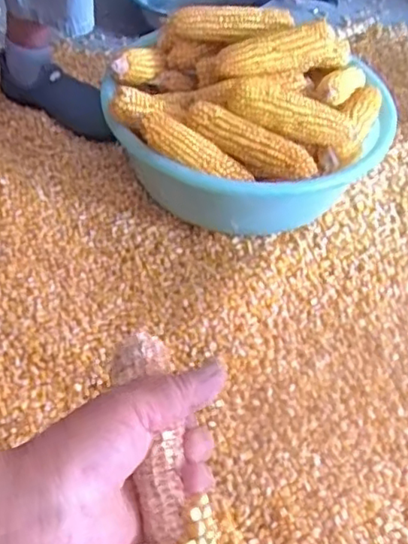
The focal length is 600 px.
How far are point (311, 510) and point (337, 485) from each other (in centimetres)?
4.3

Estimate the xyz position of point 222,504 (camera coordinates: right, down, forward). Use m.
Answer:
(0.020, 0.255, 0.644)

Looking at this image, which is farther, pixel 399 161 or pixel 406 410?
pixel 399 161

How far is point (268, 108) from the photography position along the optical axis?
0.830 meters

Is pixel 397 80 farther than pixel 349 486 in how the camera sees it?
Yes

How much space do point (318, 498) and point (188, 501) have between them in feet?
1.288

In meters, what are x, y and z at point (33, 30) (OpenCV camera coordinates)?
(-0.311, -0.438, 1.133)

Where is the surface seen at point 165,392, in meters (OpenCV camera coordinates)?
(-0.019, 0.061, 0.298)

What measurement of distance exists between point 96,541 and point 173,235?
2.299ft

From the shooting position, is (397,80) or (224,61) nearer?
(224,61)

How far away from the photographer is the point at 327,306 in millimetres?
852

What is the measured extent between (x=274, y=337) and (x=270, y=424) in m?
0.136

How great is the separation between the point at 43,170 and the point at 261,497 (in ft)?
2.150

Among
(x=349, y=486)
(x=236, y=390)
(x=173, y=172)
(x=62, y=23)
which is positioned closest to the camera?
(x=349, y=486)

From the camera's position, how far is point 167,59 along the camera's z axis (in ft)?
3.275

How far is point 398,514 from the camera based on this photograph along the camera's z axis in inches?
25.53

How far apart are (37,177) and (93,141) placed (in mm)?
153

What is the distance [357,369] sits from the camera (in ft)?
2.517

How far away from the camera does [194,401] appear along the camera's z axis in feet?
0.994

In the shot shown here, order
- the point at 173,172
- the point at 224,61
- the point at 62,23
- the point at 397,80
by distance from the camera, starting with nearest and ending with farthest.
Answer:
the point at 173,172 < the point at 224,61 < the point at 62,23 < the point at 397,80

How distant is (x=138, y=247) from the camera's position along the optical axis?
931mm

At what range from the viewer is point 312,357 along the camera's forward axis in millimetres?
779

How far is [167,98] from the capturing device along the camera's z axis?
90.8 cm
